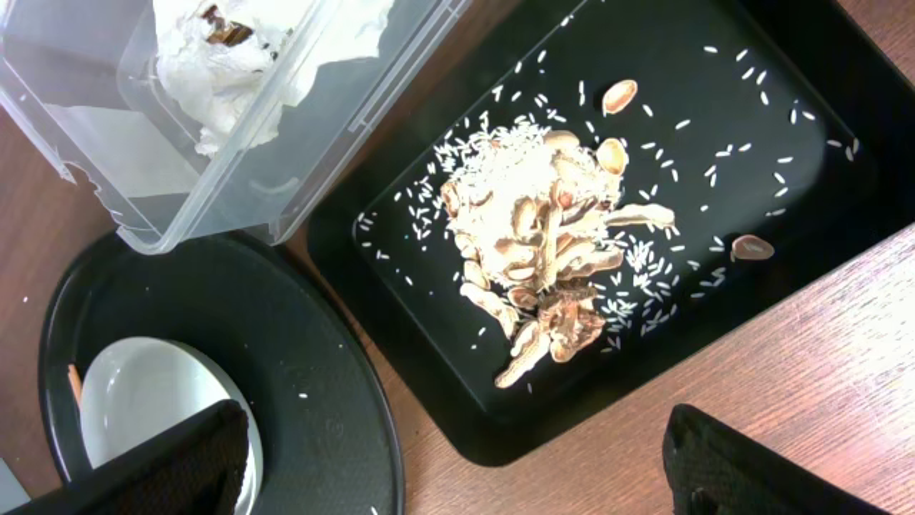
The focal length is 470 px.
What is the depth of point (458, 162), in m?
0.28
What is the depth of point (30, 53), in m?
0.28
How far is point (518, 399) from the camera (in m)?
0.29
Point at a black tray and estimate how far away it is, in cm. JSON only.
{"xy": [639, 40], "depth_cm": 24.3}
